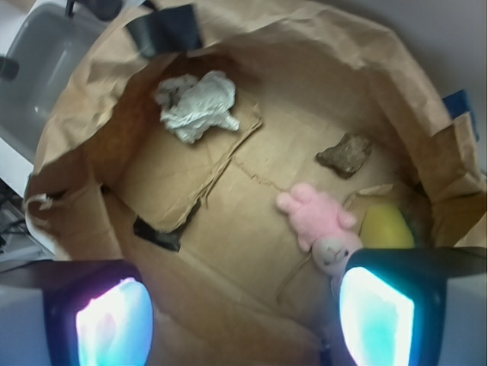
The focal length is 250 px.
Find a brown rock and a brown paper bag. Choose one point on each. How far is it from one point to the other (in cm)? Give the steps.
Brown rock: at (345, 153), depth: about 19.1 cm
Brown paper bag: at (92, 221), depth: about 16.2 cm
Gap in the image plane: about 18.5 cm
Depth gap = 19.1 - 16.2 = 2.9 cm
Total distance = sqrt(gap in the image plane^2 + depth gap^2) = sqrt(18.5^2 + 2.9^2) = 18.7 cm
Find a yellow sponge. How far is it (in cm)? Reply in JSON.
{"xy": [386, 227], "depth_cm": 18.1}
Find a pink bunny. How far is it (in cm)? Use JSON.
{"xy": [319, 223], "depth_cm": 18.5}
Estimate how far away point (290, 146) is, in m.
0.224
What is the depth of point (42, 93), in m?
0.313
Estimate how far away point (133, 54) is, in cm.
12.9
